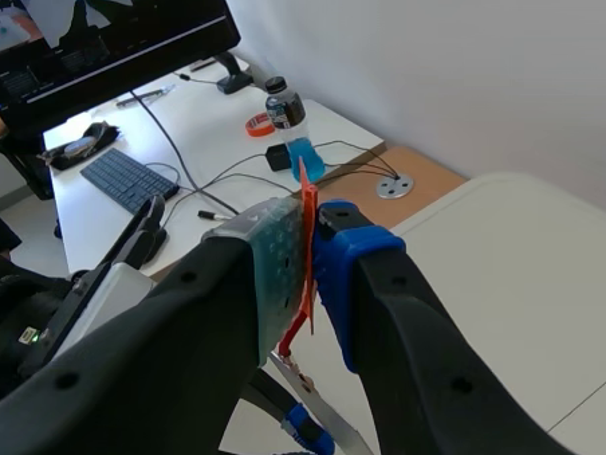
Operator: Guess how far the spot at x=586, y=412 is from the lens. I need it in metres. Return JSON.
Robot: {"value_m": 0.365}
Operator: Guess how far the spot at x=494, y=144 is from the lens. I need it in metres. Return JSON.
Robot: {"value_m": 0.823}
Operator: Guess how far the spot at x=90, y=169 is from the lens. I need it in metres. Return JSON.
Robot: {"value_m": 1.468}
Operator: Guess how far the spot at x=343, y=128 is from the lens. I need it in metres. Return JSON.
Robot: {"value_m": 1.214}
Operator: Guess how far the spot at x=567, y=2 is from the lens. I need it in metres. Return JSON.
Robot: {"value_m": 0.560}
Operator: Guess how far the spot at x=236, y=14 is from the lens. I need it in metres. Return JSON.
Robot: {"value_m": 1.635}
